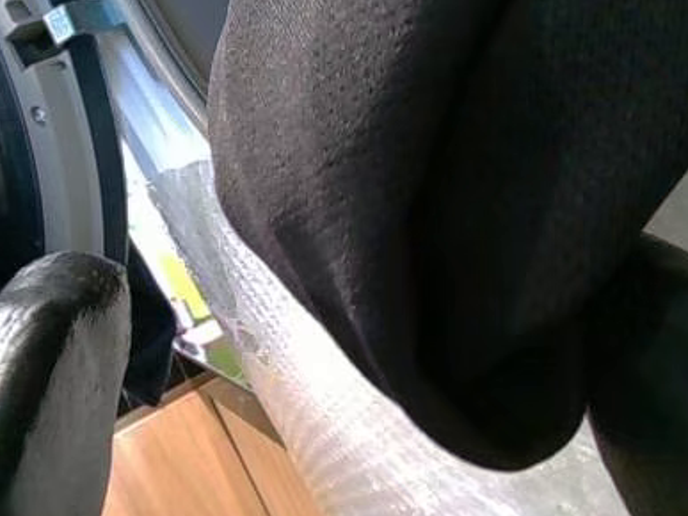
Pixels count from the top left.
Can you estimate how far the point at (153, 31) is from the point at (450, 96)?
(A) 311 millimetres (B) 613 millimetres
A

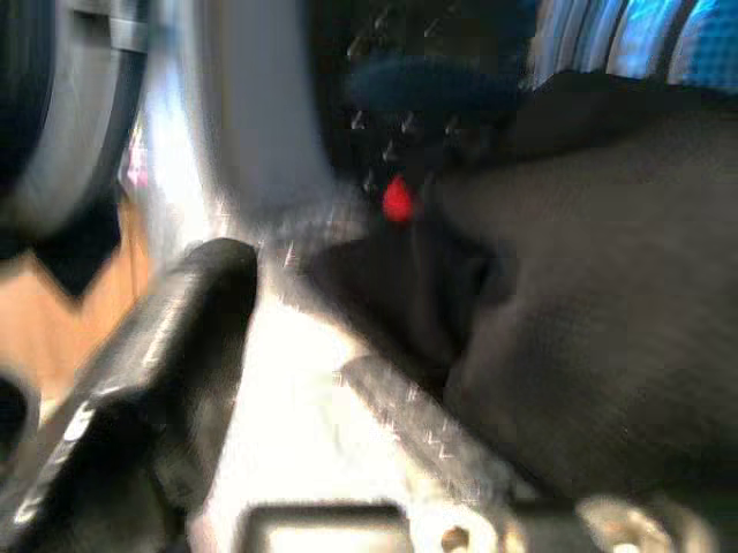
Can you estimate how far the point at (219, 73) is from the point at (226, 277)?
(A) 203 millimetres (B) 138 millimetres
A

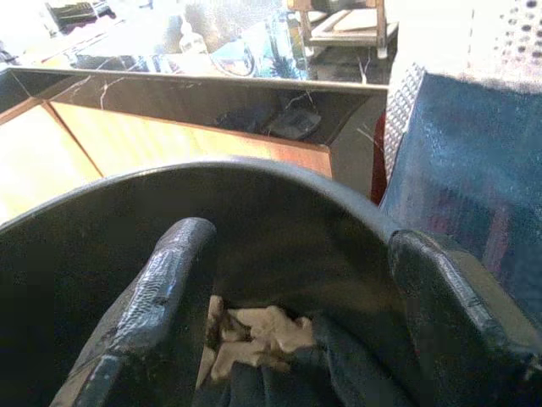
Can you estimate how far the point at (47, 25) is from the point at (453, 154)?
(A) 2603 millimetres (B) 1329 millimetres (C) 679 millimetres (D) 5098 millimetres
B

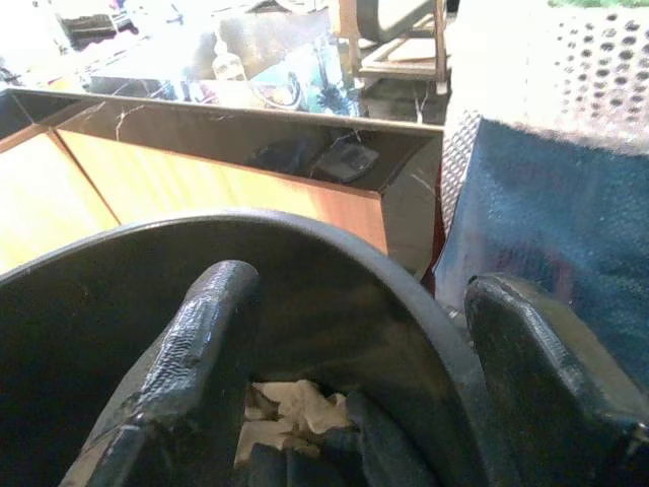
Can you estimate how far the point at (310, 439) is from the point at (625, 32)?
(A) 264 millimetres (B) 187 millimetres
A

